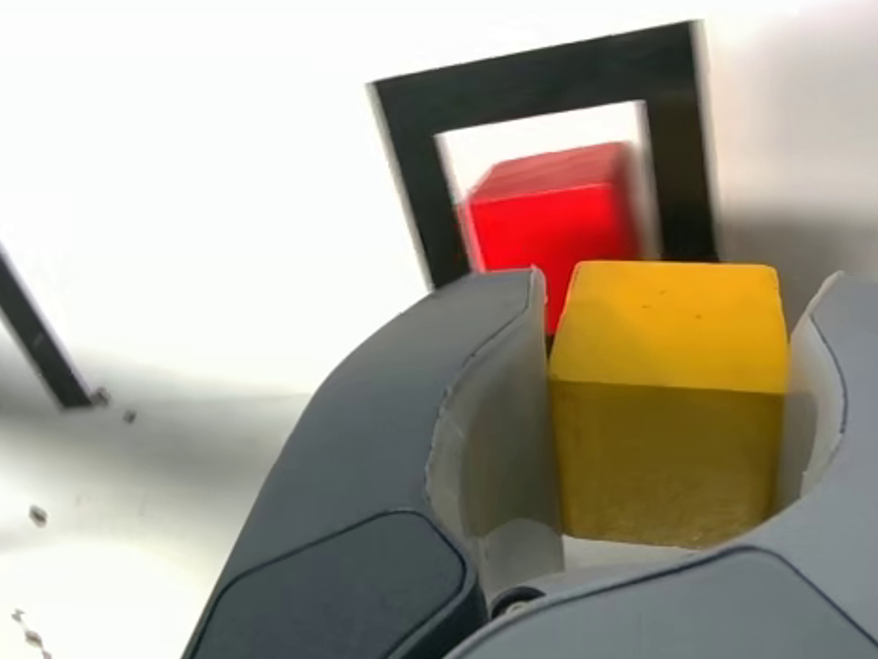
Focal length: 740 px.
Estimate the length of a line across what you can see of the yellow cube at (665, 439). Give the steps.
Physical size: about 5.3 cm
Edge pixels: (662, 544), (672, 262)
Apparent size = sqrt((672 - 662)^2 + (544 - 262)^2) = 282 px
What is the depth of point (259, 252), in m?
0.257
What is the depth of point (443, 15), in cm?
20.5
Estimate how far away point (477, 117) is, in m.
0.218
